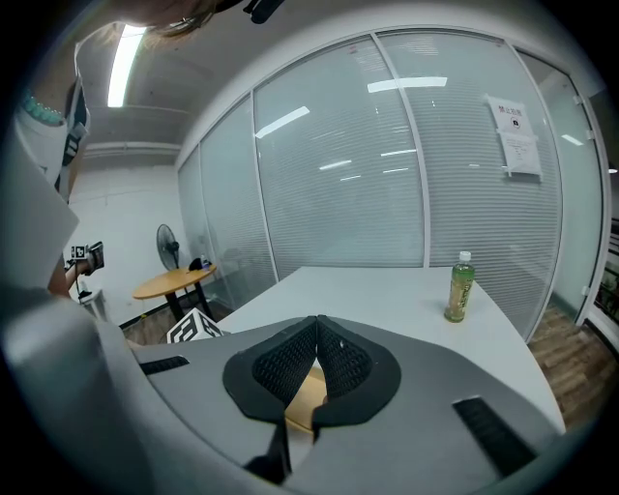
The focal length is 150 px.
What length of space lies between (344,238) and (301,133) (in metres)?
0.762

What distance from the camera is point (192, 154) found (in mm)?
1547

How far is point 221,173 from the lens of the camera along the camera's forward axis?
1290 millimetres

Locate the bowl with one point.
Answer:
[307, 395]

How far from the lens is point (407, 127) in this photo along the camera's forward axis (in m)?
0.569

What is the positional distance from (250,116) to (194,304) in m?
2.736

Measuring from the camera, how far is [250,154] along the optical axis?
3.486 feet

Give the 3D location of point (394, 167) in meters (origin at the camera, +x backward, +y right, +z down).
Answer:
(-0.667, 0.436, -0.417)

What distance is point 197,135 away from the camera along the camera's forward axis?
1.427 metres

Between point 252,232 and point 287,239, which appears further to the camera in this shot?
point 252,232

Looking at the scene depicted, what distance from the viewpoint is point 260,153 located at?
3.354 feet

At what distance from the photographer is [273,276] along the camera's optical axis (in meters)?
1.250

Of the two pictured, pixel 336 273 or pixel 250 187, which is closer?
pixel 336 273

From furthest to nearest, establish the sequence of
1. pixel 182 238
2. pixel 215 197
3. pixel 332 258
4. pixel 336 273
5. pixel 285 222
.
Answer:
pixel 182 238 > pixel 215 197 > pixel 285 222 > pixel 332 258 > pixel 336 273

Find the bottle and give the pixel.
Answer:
(459, 288)

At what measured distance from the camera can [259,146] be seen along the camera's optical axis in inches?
39.80

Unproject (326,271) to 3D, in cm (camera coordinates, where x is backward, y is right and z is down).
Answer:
(-90.1, 8.8, 16.0)

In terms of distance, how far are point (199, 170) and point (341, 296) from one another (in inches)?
86.05

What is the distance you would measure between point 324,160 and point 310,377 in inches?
39.20
